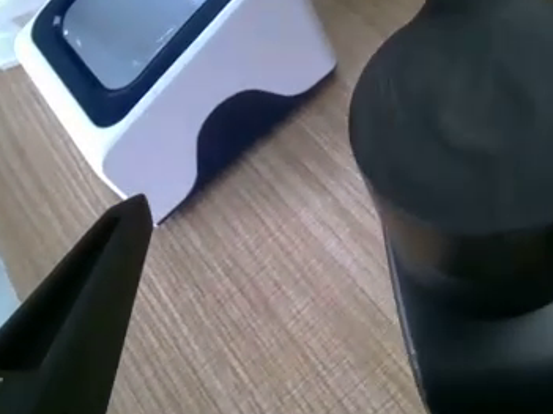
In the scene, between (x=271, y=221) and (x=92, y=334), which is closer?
(x=92, y=334)

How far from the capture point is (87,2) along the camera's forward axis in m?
0.23

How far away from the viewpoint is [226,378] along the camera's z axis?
0.19 metres

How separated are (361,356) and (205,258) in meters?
0.08

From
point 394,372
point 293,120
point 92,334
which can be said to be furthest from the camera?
point 293,120

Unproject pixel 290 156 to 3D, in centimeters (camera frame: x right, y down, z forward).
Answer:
(0.7, -2.2, 22.6)

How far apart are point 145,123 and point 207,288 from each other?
0.231 ft

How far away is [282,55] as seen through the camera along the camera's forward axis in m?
0.21

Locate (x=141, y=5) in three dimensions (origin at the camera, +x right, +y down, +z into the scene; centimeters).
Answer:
(-5.3, -7.9, 21.0)

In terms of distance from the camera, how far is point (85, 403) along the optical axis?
0.279 ft

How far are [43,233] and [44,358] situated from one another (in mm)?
197

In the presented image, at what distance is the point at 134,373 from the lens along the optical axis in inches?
8.25

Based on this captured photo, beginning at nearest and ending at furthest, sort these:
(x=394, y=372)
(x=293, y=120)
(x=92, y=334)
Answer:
(x=92, y=334), (x=394, y=372), (x=293, y=120)

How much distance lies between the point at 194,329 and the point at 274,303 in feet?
0.12

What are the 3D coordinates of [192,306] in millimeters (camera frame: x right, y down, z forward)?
(-34, 41, 213)

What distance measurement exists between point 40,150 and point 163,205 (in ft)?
0.35

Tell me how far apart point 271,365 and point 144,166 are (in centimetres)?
9.1

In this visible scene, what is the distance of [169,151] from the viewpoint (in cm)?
20.8

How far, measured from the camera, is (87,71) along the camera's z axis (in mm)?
208

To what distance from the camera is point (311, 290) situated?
197mm

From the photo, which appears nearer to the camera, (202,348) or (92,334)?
(92,334)

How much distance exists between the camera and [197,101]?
0.20 metres
